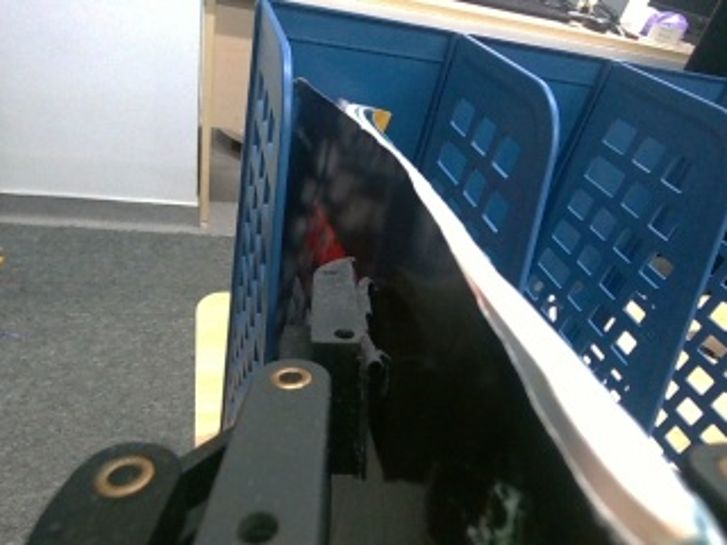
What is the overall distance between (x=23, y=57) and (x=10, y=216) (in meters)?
0.47

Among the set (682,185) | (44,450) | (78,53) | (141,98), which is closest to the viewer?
(682,185)

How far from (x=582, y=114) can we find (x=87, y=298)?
49.00 inches

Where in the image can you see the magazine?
(439, 341)

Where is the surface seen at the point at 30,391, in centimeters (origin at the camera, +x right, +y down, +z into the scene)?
(-68.3, 24.5, 96.1)

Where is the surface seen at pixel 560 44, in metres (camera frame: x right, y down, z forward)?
(0.581, -0.679, 1.497)

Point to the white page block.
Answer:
(578, 418)

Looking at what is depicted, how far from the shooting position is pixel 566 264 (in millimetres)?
263

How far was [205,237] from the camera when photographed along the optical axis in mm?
1504

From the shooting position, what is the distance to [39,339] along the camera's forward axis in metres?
1.06

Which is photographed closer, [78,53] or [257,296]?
[257,296]

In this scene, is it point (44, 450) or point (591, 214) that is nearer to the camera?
point (591, 214)

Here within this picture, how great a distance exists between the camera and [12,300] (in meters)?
1.13

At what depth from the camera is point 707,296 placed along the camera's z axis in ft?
0.93

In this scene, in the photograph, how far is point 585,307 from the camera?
252mm

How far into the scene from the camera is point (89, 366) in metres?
1.04

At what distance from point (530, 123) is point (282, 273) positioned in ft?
0.31

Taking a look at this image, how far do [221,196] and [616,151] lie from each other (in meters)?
1.60

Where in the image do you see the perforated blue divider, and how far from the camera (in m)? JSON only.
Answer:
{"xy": [494, 171], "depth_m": 0.183}

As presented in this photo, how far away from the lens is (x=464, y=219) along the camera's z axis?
0.20 metres
